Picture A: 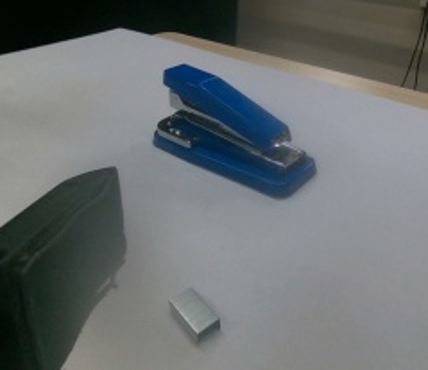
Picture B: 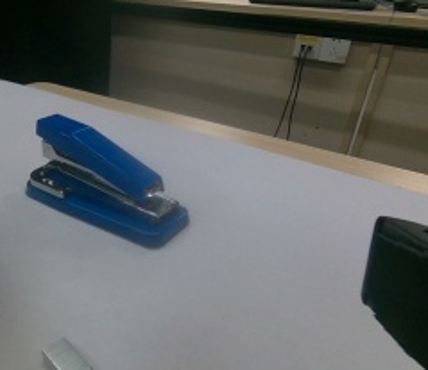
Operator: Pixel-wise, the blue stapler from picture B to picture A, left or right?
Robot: right
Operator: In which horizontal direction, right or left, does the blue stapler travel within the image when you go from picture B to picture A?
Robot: right
